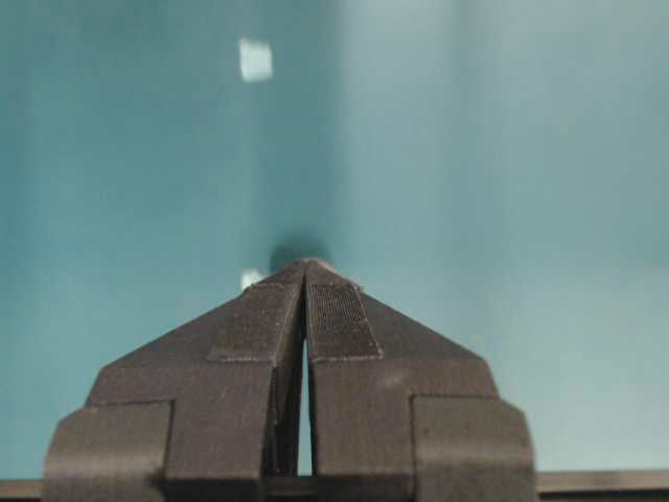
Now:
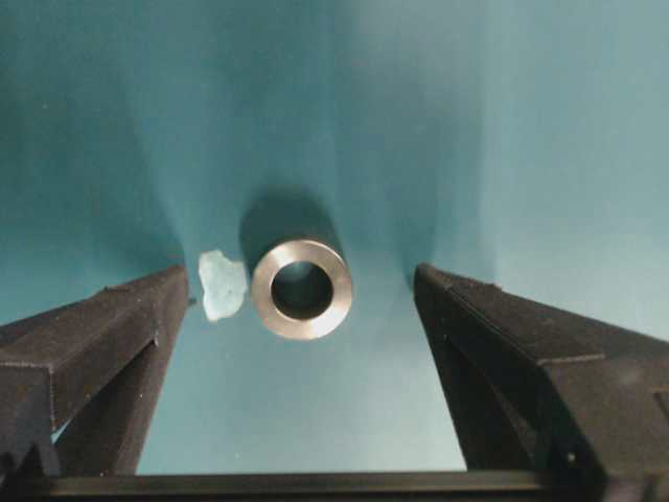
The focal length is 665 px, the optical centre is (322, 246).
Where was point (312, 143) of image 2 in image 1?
[327, 171]
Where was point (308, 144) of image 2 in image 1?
[325, 172]
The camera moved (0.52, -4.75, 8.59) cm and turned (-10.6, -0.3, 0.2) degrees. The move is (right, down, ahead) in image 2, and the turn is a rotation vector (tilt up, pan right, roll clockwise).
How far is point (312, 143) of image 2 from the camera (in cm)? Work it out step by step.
Same point in image 1: (327, 171)
Lens distortion: small
Without the rotation = (327, 171) rotated by (10.6, 0.3, -0.2) degrees = (330, 42)
Parallax in y = 42 - 143 = -101 px
Pixels from centre = 42 - 246 = -204 px
Depth = (focal length * move down - pixels from centre * move ahead) / parallax = (665 * (-4.75) - (-204) * 8.59) / (-101) = (-3158.75 - (-1752.36)) / (-101) = -1406.39 / (-101) = 13.9 cm
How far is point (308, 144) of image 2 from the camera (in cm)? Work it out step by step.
Same point in image 1: (325, 172)
Lens distortion: small
Without the rotation = (325, 172) rotated by (10.6, 0.3, -0.2) degrees = (328, 43)
Parallax in y = 43 - 144 = -101 px
Pixels from centre = 43 - 246 = -203 px
Depth = (focal length * move down - pixels from centre * move ahead) / parallax = (665 * (-4.75) - (-203) * 8.59) / (-101) = (-3158.75 - (-1743.77)) / (-101) = -1414.98 / (-101) = 14.0 cm
